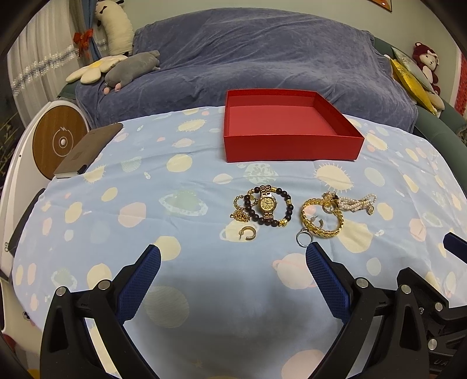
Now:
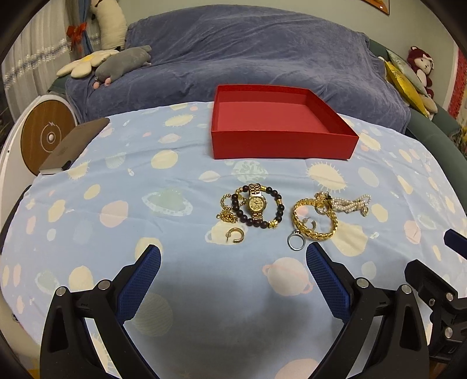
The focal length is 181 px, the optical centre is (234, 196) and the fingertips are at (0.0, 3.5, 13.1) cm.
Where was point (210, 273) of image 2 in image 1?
[224, 268]
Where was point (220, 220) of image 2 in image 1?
[233, 219]
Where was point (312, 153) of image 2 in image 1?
[320, 154]
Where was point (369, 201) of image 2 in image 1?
[375, 200]
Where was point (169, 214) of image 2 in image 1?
[185, 214]
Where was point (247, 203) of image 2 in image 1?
[258, 203]
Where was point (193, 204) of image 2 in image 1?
[208, 204]
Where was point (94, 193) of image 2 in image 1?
[111, 196]
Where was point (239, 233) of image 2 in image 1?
[251, 231]
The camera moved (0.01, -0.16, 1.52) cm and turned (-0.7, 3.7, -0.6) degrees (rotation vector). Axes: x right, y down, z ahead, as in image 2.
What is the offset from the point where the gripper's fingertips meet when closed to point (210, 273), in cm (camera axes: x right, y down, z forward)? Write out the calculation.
Same point in image 1: (224, 268)
Lens distortion: small
Corrected for the turn = (224, 268) rotated by (0.7, -3.7, 0.6) degrees = (212, 266)
Disparity in y = 266 - 273 = -7 px, too small to triangulate
Depth: about 16.1 cm
Right of the camera: about -2.3 cm
Down from the camera: about 7.4 cm
From the fingertips = (right, down, depth) - fingertips = (-2.3, 7.4, 16.1) - (0.0, 3.5, 13.1) = (-2.3, 3.9, 3.0) cm
Would closing now pinch that exact spot? no
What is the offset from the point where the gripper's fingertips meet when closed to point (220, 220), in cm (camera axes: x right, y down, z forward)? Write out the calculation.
Same point in image 1: (233, 219)
Lens distortion: small
Corrected for the turn = (233, 219) rotated by (0.7, -3.7, 0.6) degrees = (221, 217)
Disparity in y = 217 - 220 = -3 px, too small to triangulate
Depth: about 20.0 cm
Right of the camera = (x - centre x) * depth / focal length = (220 - 234) * 20.0 / 181 = -1.5 cm
Down from the camera = (y - centre y) * depth / focal length = (220 - 196) * 20.0 / 181 = 2.7 cm
From the fingertips = (right, down, depth) - fingertips = (-1.5, 2.7, 20.0) - (0.0, 3.5, 13.1) = (-1.5, -0.8, 6.9) cm
Would closing now pinch that exact spot? no
